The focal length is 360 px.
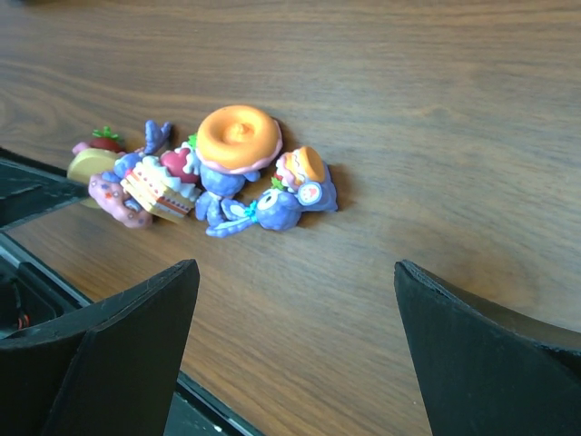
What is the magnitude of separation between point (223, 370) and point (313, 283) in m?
0.12

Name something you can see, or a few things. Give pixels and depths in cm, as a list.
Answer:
- orange-topped bunny (238, 140): 24.9 cm

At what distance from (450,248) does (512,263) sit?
0.105ft

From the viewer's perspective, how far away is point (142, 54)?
35.5cm

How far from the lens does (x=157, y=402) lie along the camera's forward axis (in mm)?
107

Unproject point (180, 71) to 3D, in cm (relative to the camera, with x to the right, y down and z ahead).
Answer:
(-10.8, -14.0, 32.7)

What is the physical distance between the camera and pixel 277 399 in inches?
10.47

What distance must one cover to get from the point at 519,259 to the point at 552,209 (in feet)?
0.10

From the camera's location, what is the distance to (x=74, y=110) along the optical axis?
16.53 inches

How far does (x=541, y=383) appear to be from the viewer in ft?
0.19

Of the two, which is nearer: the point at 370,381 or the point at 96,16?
the point at 370,381

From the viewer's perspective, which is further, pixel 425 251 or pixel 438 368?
pixel 425 251

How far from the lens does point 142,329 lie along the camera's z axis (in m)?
0.10

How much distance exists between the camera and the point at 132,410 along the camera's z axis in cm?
9.2

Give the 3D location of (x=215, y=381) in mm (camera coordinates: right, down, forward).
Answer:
(-69, 133, 297)

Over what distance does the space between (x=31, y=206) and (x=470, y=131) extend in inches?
13.33

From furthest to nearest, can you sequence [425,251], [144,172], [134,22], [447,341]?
[134,22]
[144,172]
[425,251]
[447,341]

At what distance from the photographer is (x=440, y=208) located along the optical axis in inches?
8.23
